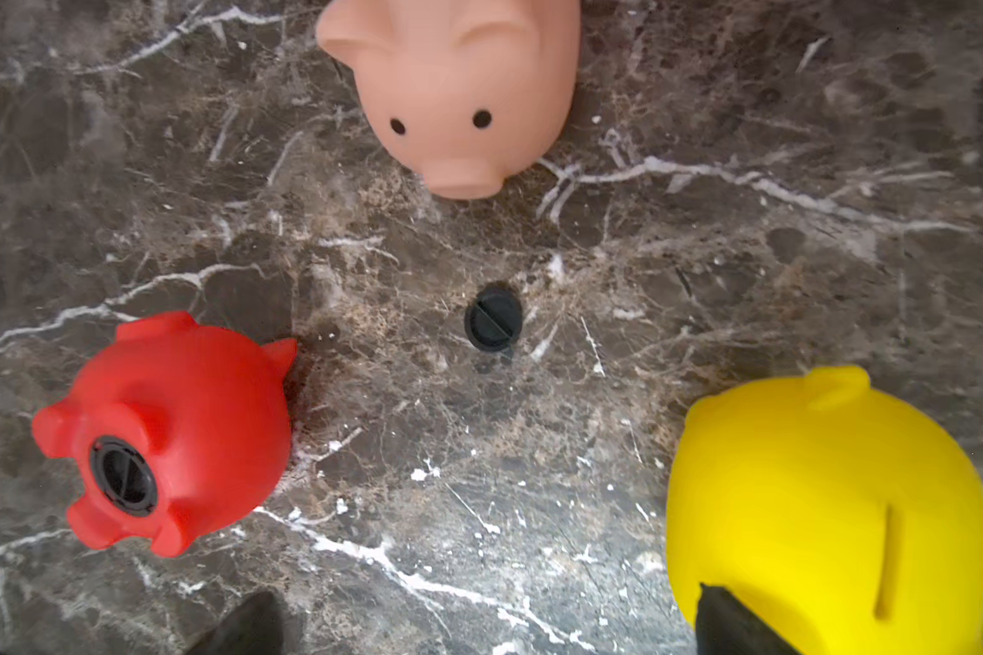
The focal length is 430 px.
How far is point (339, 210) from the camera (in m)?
0.28
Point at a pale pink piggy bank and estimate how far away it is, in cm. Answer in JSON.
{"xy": [462, 61], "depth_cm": 15.5}
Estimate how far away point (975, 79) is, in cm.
19.0
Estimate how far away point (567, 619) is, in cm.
25.5
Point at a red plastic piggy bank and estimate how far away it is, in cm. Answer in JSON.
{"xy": [169, 424], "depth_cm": 21.1}
